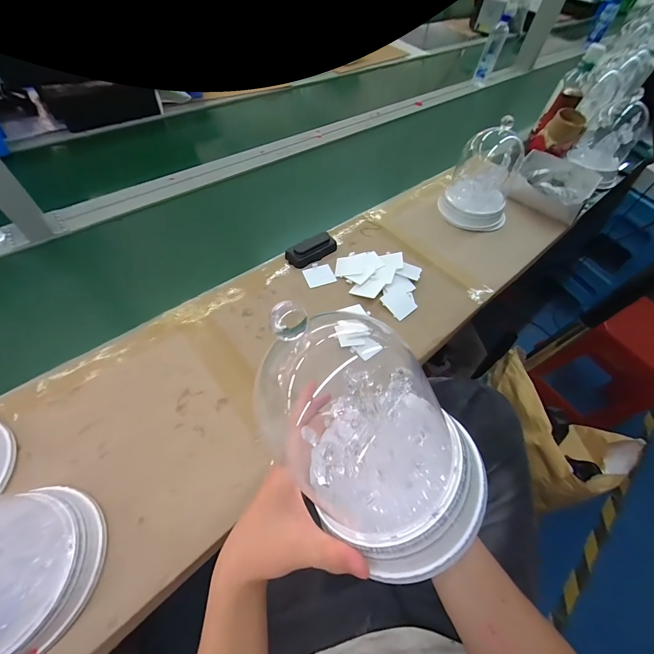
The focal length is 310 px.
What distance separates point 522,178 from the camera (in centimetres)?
76.1

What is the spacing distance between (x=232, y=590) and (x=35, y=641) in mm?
207

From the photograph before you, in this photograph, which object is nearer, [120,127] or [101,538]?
[101,538]

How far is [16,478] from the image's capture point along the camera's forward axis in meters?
0.377

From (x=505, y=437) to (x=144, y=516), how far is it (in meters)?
0.522

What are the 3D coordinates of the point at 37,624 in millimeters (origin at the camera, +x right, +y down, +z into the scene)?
(-265, 273, 292)

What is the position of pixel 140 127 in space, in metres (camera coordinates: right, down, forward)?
(-0.564, -0.605, 0.919)

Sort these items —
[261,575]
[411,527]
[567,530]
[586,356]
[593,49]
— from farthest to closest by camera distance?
[586,356] → [567,530] → [593,49] → [261,575] → [411,527]

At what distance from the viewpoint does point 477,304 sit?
59.0 centimetres

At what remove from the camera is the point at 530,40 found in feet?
4.519

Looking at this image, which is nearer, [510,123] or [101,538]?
[101,538]

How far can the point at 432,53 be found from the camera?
1972 millimetres

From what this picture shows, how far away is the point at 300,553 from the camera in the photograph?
0.795 ft

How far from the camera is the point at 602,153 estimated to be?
0.888 meters

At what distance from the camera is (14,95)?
0.877m

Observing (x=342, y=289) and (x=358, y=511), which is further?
(x=342, y=289)

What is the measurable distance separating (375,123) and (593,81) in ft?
2.437

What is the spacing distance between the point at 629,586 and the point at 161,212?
1848 mm

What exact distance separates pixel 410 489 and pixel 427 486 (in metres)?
0.014

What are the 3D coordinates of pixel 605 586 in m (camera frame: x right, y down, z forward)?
(0.916, 0.851, 1.009)

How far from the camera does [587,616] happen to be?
92.8 centimetres

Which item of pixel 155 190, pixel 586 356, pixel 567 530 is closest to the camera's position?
pixel 155 190

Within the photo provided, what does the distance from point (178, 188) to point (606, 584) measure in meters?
1.764
